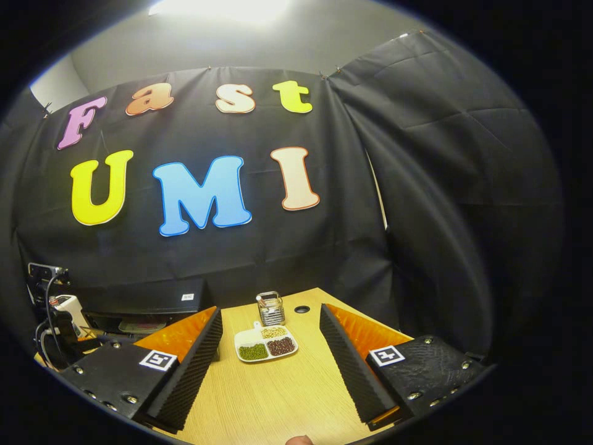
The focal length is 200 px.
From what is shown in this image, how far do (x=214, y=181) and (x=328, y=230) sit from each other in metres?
0.47

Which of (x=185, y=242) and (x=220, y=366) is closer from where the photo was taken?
(x=220, y=366)

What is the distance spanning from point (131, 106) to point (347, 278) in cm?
125.8

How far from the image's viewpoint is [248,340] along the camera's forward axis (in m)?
0.42

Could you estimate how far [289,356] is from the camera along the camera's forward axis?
359 millimetres

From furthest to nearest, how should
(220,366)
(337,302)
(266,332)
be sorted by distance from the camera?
(337,302) → (266,332) → (220,366)

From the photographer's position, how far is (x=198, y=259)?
0.57 m

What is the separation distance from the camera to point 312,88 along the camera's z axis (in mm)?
805

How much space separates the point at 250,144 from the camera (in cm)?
65.5

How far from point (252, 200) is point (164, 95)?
662 mm

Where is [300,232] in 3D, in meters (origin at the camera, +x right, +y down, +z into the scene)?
(0.015, 0.039, 0.718)

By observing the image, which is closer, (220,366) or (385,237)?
(220,366)

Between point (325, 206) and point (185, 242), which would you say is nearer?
point (185, 242)

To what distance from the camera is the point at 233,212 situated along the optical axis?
617 mm

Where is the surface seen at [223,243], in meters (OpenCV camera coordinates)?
(-0.235, 0.078, 0.605)

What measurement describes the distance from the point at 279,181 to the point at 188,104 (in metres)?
0.52

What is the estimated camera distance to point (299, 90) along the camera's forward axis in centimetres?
77.2

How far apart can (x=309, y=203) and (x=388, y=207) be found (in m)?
0.37

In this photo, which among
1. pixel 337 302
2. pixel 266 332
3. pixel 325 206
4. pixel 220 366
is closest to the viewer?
pixel 220 366

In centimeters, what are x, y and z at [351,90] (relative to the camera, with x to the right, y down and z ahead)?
(31.8, -76.9, 78.2)

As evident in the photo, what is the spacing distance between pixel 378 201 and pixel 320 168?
1.037ft

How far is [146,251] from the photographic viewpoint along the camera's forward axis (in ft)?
1.64

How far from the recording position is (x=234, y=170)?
625 millimetres
